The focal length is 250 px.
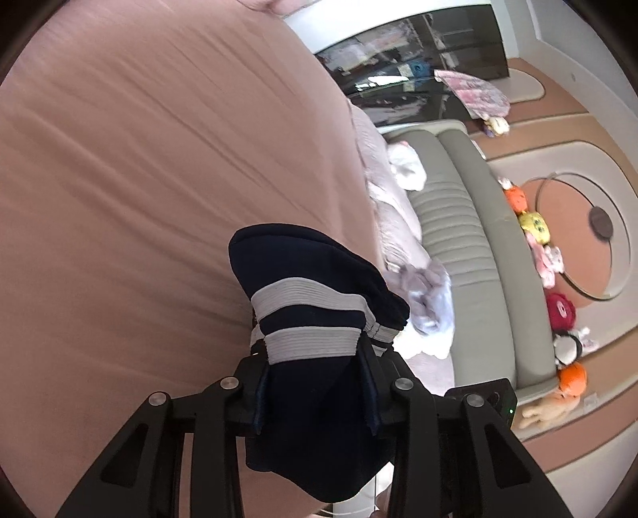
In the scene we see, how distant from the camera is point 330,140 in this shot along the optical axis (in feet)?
1.59

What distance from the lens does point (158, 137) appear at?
14.0 centimetres

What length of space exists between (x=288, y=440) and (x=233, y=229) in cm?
16.1

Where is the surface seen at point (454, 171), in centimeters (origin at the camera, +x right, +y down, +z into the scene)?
(64.9, -46.1, 95.0)

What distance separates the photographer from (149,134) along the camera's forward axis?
0.436 feet

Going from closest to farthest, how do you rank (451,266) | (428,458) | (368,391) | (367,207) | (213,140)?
(428,458) < (368,391) < (213,140) < (367,207) < (451,266)

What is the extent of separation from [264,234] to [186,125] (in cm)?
15.3

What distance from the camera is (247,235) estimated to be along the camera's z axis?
10.5cm

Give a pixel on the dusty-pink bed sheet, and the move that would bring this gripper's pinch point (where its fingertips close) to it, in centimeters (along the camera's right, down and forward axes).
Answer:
(140,179), offset (-11.6, -9.5, -0.4)

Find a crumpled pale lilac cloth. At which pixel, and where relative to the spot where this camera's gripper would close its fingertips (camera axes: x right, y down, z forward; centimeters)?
(431, 303), offset (14.5, 0.6, 15.1)

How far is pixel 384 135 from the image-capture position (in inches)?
45.19

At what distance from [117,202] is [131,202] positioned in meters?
0.01

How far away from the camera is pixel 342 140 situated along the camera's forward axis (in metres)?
0.58

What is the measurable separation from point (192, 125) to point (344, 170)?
39.1cm

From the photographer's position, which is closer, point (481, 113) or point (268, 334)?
point (268, 334)

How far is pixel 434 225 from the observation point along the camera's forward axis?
90.1cm

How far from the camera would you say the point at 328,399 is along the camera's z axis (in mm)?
92

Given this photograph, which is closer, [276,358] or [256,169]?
[276,358]

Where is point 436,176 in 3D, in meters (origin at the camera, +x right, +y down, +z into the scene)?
(0.538, -0.413, 0.942)
